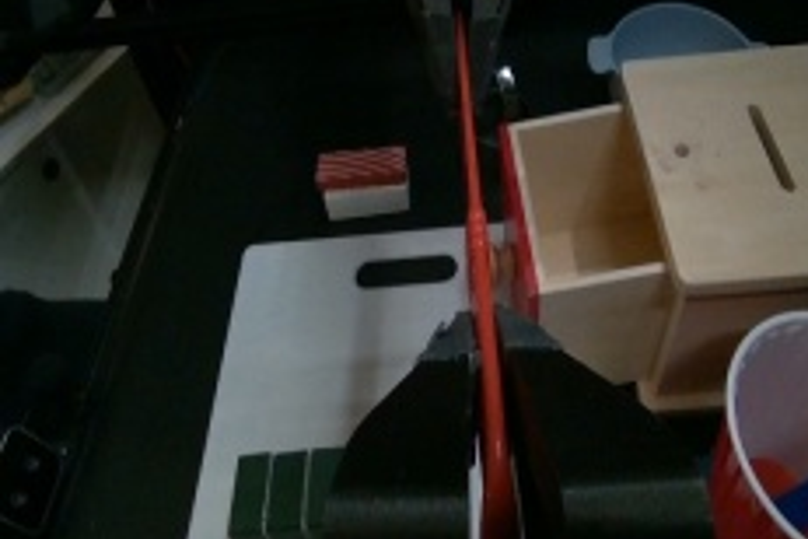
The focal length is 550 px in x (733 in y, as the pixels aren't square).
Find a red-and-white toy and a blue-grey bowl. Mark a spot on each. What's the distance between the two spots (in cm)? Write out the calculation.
Red-and-white toy: pixel (365, 180), depth ≈ 43.3 cm
Blue-grey bowl: pixel (666, 40), depth ≈ 52.0 cm
Gap across the image ≈ 29.5 cm
Depth gap = 52.0 - 43.3 = 8.7 cm
Distance = √(gap across the image² + depth gap²) = √(29.5² + 8.7²) = 30.8 cm
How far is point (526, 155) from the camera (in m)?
0.385
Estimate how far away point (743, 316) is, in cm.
30.5
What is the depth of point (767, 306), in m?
0.300
